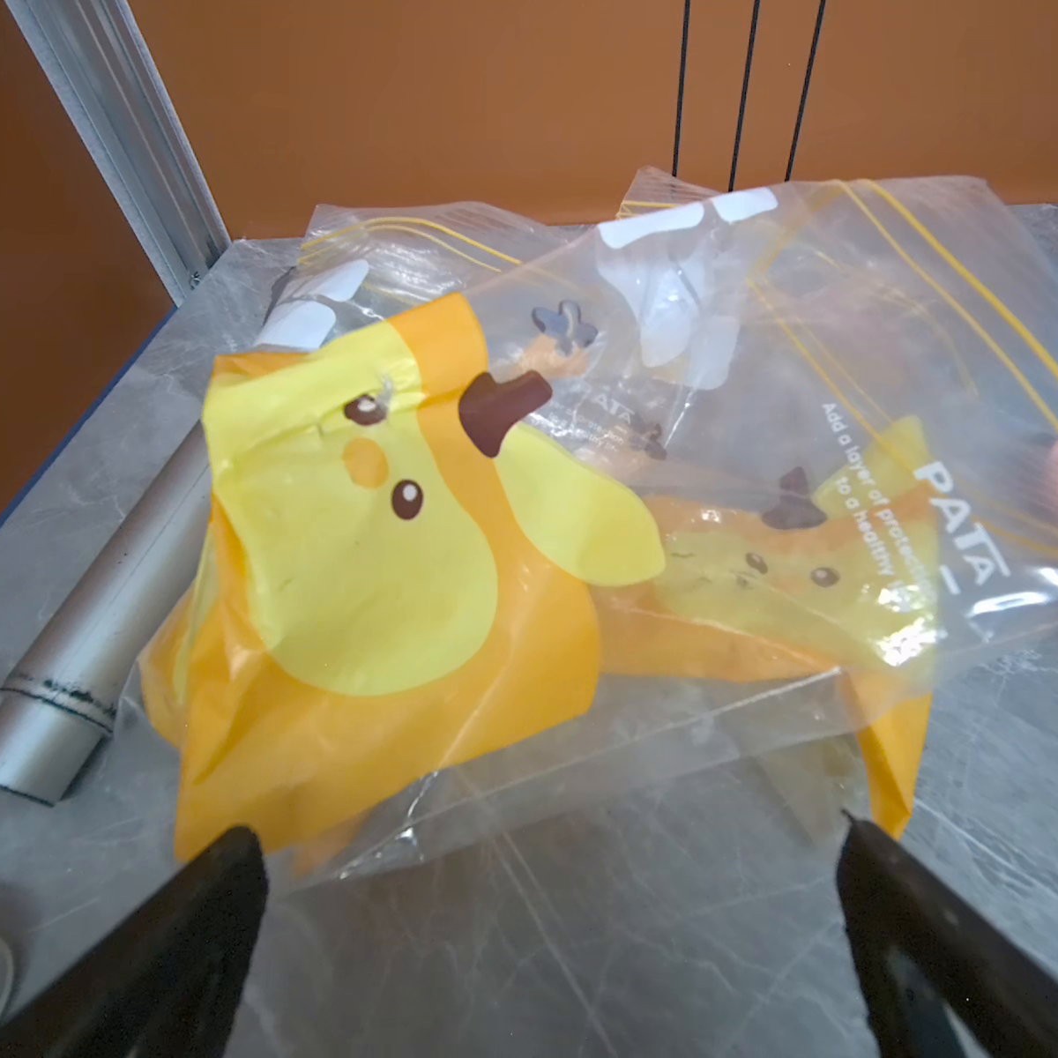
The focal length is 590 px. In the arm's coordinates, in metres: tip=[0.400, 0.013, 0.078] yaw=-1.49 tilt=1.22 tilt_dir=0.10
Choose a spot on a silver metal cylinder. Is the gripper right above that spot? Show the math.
Silver metal cylinder: pixel (51, 721)
Spot straight below the gripper: (567, 939)
Error right in the image ≈ -0.139 m
Error up in the image ≈ 0.044 m
Image right, in the arm's axes = (cos(yaw), sin(yaw)) = (cos(-1.49), sin(-1.49)) = (0.081, -0.997)
Image up, in the arm's axes = (-sin(yaw), cos(yaw)) = (0.997, 0.081)
Move = error right × image right + error up × image up = -0.139 × (0.081, -0.997) + 0.044 × (0.997, 0.081) = (0.033, 0.142) m
Target = tip + move = (0.400, 0.013) + (0.033, 0.142) = (0.433, 0.155) m
Length of the move = √(0.033² + 0.142²) = 0.146 m
Lined up (within 0.02 m)? 0.146 ≥ 0.02, so no
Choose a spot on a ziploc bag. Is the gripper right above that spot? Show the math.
Ziploc bag: pixel (614, 457)
Spot straight below the gripper: (567, 939)
Error right in the image ≈ 0.015 m
Error up in the image ≈ 0.080 m
Image right, in the arm's axes = (cos(yaw), sin(yaw)) = (cos(-1.49), sin(-1.49)) = (0.081, -0.997)
Image up, in the arm's axes = (-sin(yaw), cos(yaw)) = (0.997, 0.081)
Move = error right × image right + error up × image up = 0.015 × (0.081, -0.997) + 0.080 × (0.997, 0.081) = (0.081, -0.008) m
Target = tip + move = (0.400, 0.013) + (0.081, -0.008) = (0.481, 0.005) m
Length of the move = √(0.081² + (-0.008)²) = 0.081 m
Lined up (within 0.02 m)? 0.081 ≥ 0.02, so no
